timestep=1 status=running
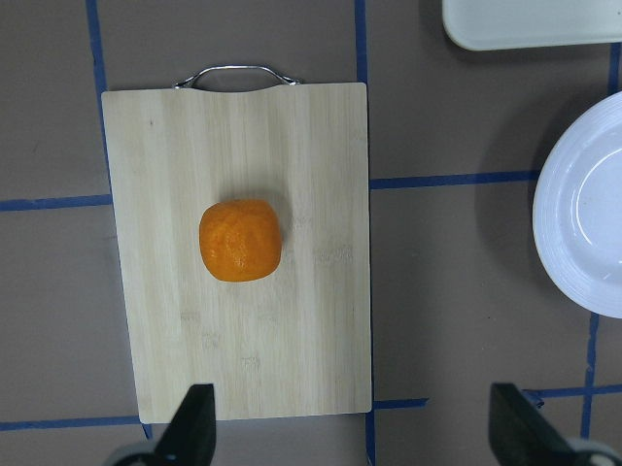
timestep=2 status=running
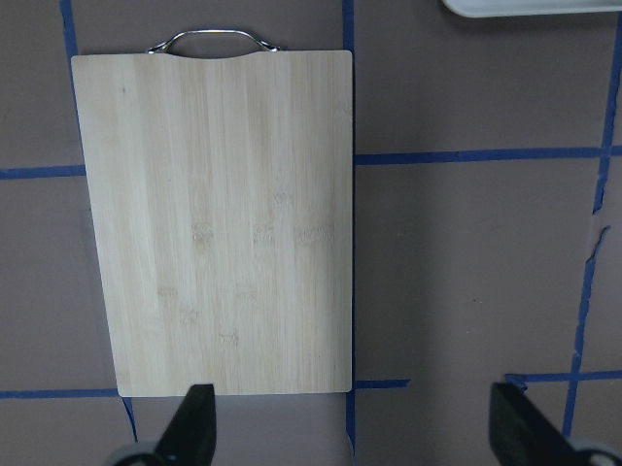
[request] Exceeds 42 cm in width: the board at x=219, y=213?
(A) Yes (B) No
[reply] B
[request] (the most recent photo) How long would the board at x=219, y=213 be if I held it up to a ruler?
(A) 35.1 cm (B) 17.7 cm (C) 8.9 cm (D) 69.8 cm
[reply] A
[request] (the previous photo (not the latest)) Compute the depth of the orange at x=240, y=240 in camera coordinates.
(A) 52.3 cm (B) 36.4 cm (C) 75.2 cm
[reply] B
